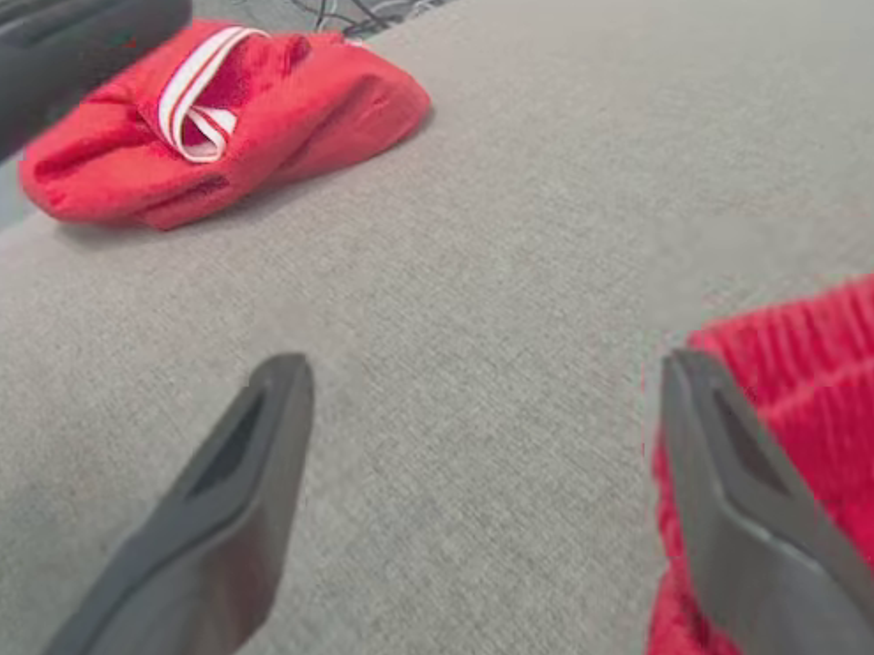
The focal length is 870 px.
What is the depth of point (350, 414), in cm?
24.3
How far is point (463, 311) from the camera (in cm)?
26.4
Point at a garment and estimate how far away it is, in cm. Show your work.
Location: (242, 110)
Opposite edges: (21, 182), (377, 56)
Apparent size = √((377 − 21)² + (182 − 56)²) = 378 px
True size ≈ 16.2 cm
Distance = focal length × true size / apparent size = 870 × 16.2 / 378 = 37.3 cm
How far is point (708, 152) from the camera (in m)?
0.301
